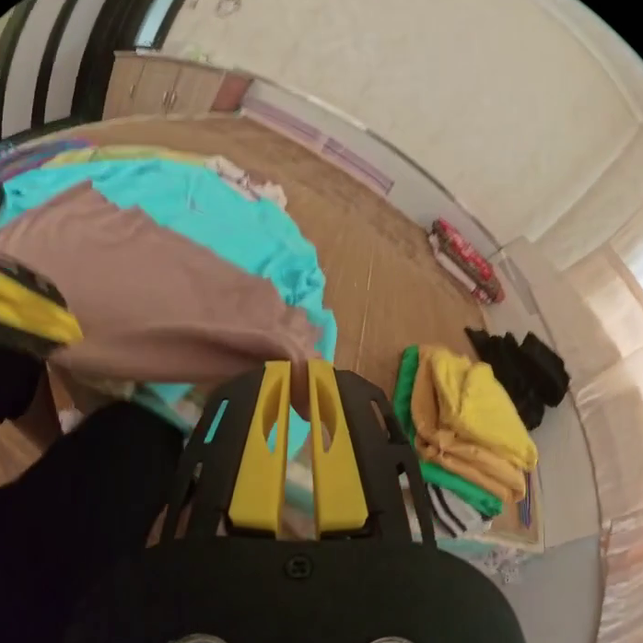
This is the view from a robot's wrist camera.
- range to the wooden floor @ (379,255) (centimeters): 97.1
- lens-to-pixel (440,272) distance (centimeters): 137.2
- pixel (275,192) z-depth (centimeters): 71.1
